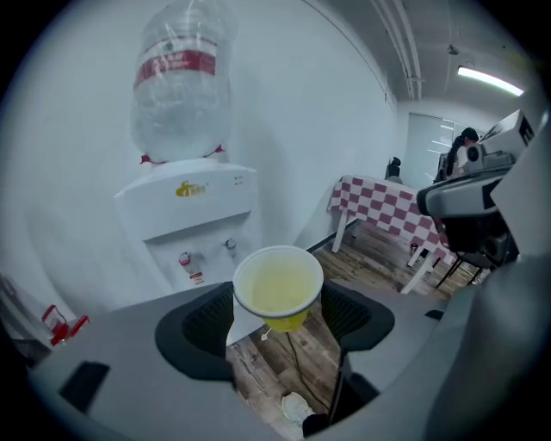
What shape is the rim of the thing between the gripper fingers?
Its rim is round.
Let me check the distance from the yellow paper cup located at (277, 286) to the taps located at (230, 246). Report lengths in inches. Just the number.
8.7
Report the depth value at the taps located at (230, 246). Report lengths in inches. Just the number.
11.1
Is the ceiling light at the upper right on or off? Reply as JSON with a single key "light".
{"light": "on"}
What's the distance between the point at (273, 335) and the point at (242, 152) (inches)? Just the number.
36.0
Compute the norm of the vector from the point at (170, 140) to the point at (230, 213). Report lengths in inches. Just the number.
8.1
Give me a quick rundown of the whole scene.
A black two-fingered gripper is holding a small yellow and white cup in front of a white water dispenser with a big clear bottle on top. Behind it there's a white wall, a wood-look floor and a table with a checkered cloth. Someone with dark hair is partly visible in the background on the right.
